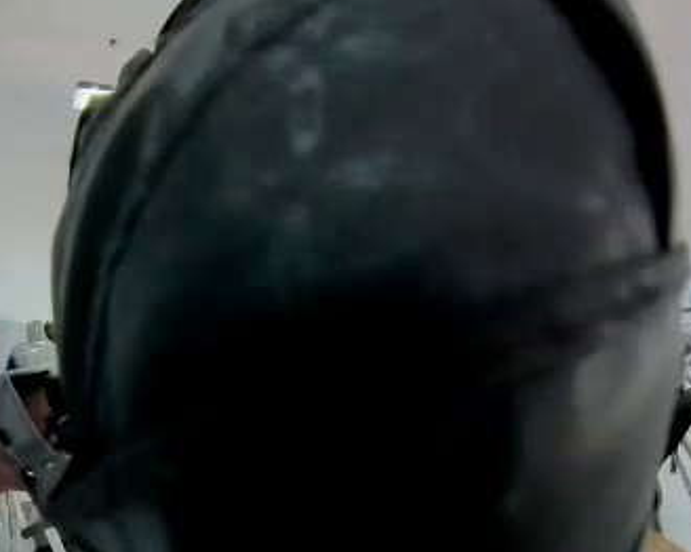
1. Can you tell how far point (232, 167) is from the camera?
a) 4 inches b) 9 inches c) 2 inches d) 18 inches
a
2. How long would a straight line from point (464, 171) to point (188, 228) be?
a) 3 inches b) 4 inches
b
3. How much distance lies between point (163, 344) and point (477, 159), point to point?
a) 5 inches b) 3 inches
a
